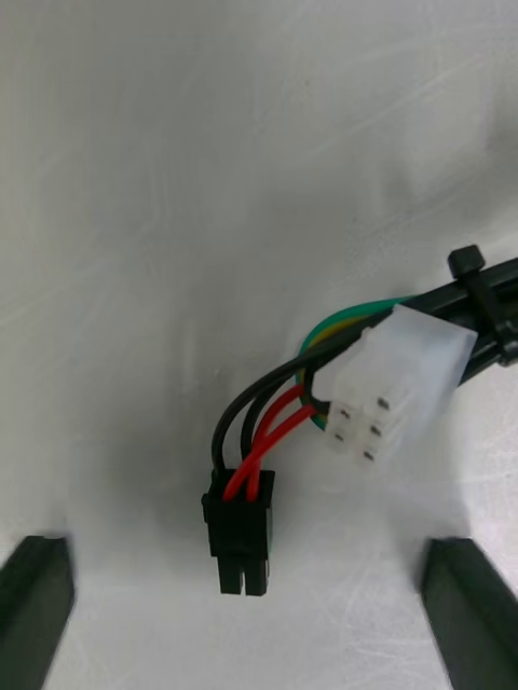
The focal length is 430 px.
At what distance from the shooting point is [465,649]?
0.09 meters

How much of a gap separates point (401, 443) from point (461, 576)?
0.176ft

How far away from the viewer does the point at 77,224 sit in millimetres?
82

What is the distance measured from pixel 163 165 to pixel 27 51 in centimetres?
3.0

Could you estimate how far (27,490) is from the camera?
3.89 inches

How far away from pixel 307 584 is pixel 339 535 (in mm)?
17

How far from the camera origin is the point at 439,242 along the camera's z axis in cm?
8.1

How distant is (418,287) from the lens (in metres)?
0.08

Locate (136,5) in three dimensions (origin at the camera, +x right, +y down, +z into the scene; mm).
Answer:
(-20, -58, 72)

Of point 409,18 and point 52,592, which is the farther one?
point 52,592

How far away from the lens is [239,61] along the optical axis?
74mm

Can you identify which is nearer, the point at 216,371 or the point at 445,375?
the point at 445,375

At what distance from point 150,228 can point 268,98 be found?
0.104 ft

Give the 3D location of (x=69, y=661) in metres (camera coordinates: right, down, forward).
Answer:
(-0.050, 0.086, 0.114)

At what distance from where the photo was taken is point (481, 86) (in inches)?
2.89

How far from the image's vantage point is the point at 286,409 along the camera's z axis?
8.9 cm

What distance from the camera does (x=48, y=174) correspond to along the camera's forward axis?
0.08 meters

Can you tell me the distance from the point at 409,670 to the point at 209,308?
110mm

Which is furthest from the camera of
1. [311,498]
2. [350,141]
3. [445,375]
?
[311,498]

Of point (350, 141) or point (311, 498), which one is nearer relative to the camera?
point (350, 141)

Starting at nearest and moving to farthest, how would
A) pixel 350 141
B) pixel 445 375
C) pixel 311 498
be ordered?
1. pixel 445 375
2. pixel 350 141
3. pixel 311 498

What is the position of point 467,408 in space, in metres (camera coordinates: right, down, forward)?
(0.046, 0.013, 0.091)
